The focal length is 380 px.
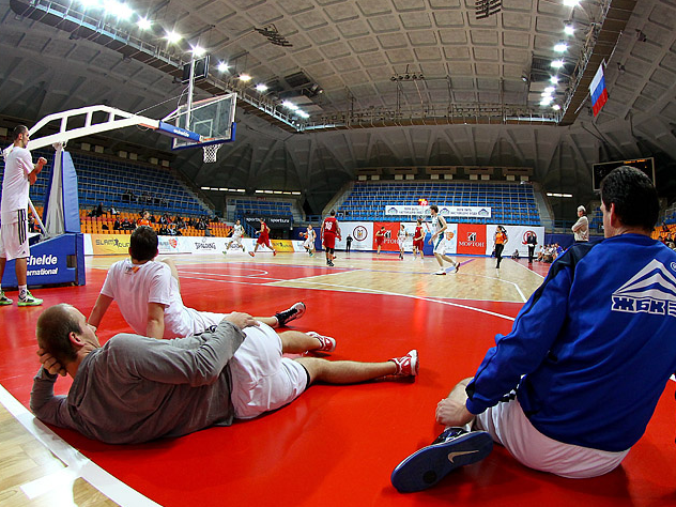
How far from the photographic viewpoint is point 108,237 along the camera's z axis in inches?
682

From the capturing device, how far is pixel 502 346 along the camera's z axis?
1458 mm

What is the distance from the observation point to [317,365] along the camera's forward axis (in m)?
2.42

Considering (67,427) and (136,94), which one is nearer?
(67,427)

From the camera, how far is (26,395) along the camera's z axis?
206cm

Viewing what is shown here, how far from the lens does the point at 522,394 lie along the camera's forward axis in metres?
1.54

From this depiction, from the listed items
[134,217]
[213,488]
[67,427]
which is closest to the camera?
[213,488]

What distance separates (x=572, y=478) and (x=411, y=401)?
34.0 inches

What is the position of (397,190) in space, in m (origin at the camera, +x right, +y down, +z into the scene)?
(5.51, -5.85, 36.63)

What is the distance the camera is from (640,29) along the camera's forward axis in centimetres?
1666

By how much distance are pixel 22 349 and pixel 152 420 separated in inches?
82.8

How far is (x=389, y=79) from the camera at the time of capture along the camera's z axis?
24346mm

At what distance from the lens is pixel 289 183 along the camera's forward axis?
39.0 m

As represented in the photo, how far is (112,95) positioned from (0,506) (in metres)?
28.1

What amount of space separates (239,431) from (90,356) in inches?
29.8

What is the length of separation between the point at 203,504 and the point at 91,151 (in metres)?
35.3

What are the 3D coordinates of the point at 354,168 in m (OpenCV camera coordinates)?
(1.53, -8.35, 38.18)

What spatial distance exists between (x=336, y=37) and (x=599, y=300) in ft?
71.9

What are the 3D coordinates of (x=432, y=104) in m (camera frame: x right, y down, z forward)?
(6.49, -10.31, 27.24)

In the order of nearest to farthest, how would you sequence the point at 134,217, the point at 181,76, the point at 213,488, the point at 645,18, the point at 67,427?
the point at 213,488 < the point at 67,427 < the point at 645,18 < the point at 181,76 < the point at 134,217

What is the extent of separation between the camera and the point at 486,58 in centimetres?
2125

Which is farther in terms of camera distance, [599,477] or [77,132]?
[77,132]

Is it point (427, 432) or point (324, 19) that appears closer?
point (427, 432)
